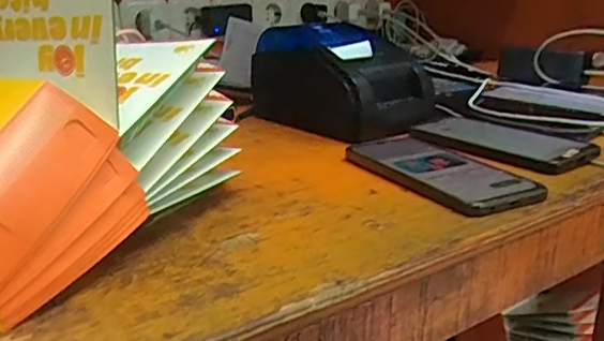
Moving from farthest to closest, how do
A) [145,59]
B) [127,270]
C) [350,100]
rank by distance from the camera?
[350,100] > [145,59] > [127,270]

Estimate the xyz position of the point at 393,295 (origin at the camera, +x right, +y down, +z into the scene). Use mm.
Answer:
(53, 73, 351)

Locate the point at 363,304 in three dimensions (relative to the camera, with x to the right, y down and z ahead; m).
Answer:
(0.034, 0.075, 0.337)

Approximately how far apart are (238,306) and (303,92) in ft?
1.121

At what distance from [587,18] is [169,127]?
638 mm

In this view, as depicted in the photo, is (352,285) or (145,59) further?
(145,59)

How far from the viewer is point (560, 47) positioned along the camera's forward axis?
2.756ft

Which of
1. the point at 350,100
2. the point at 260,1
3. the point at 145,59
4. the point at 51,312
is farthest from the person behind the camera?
the point at 260,1

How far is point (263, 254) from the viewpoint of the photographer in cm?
36.8

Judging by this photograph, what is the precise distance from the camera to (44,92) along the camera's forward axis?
0.303 meters

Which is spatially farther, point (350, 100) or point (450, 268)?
point (350, 100)

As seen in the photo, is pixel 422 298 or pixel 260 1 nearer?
pixel 422 298

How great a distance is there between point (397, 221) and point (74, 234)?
8.27 inches

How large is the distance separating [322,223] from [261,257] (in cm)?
6.2

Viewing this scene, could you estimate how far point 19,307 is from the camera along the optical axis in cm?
29.3

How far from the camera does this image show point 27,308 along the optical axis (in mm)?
297

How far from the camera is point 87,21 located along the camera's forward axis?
0.335m

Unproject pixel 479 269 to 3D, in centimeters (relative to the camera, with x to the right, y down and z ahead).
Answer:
(11.7, 6.5, 39.8)

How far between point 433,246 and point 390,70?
1.011 feet

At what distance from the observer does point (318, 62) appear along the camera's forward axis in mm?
611

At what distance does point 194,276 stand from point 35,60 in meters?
0.161

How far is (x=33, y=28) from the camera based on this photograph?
35.6 cm

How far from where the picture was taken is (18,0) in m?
0.357
